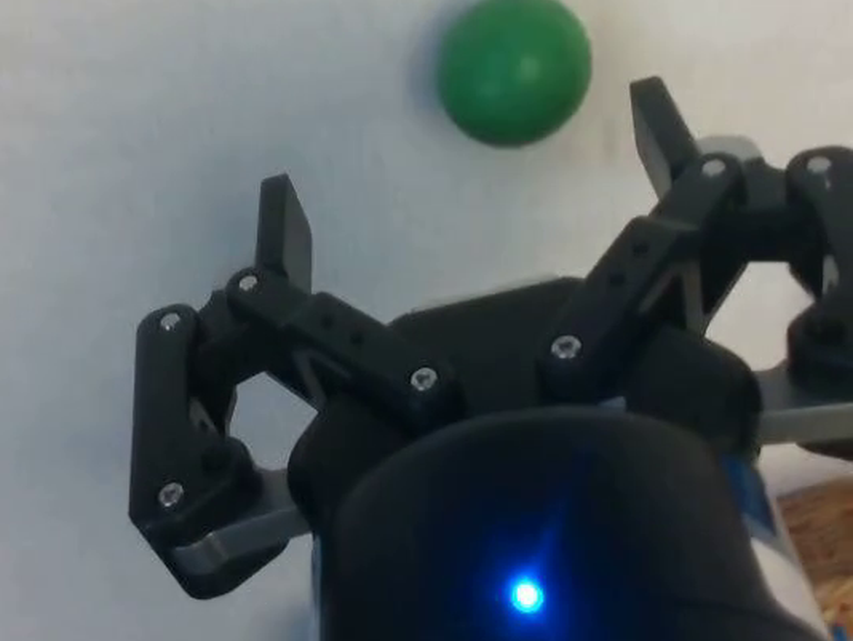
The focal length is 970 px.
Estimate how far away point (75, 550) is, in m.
0.46
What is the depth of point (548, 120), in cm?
27.1
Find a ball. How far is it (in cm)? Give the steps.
Location: (513, 64)
Opposite edges: (435, 67), (590, 67)
Size in the image = 590 - 435 = 155 px
True size ~ 4.3 cm
Distance = focal length * true size / size in the image = 970 * 4.3 / 155 = 26.9 cm
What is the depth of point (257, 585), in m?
0.47
